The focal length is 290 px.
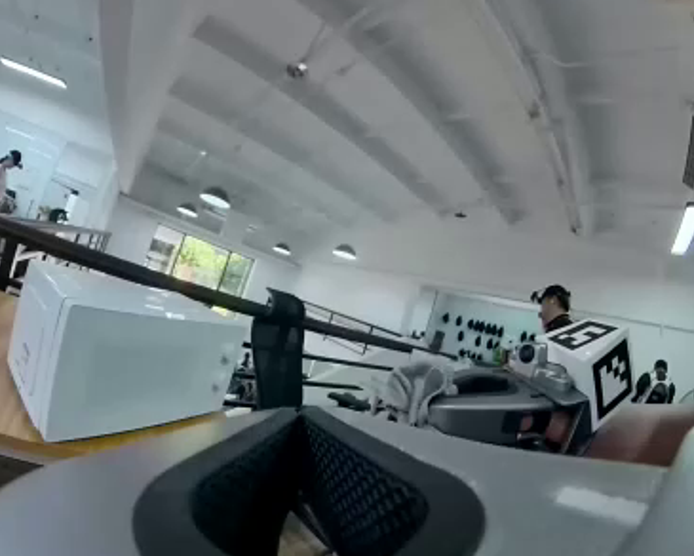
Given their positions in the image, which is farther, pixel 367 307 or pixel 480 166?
pixel 367 307

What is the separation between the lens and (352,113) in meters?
3.743

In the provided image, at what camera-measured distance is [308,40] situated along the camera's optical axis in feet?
8.441

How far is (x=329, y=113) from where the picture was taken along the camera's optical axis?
3.737 meters

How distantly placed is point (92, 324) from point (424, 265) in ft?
19.833

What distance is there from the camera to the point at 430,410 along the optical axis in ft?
0.707

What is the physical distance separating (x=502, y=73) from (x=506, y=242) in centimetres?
365.2

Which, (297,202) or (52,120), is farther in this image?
(297,202)

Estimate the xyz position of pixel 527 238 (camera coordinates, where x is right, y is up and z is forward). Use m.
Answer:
(3.529, 0.718, 5.273)

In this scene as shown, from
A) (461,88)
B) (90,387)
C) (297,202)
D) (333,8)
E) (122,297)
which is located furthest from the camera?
(297,202)

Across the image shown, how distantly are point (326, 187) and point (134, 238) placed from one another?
13.454ft

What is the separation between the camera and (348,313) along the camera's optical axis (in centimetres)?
616.9

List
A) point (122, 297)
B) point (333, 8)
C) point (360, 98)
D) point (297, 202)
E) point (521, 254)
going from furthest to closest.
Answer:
point (297, 202)
point (521, 254)
point (360, 98)
point (333, 8)
point (122, 297)

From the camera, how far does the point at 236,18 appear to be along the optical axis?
233.2 cm

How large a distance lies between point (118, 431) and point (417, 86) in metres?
3.728

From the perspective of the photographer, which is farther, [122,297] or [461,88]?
[461,88]

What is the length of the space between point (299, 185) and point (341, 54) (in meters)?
3.439

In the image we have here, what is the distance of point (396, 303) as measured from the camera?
6.096m

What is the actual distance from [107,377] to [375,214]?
6396 mm

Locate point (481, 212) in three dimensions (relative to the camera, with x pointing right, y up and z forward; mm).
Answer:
(2681, 1260, 5476)

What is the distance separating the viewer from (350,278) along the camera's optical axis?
6.361m

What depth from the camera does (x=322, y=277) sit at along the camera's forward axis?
253.32 inches

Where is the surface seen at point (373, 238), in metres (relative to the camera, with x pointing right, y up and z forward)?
(0.609, 0.875, 6.509)
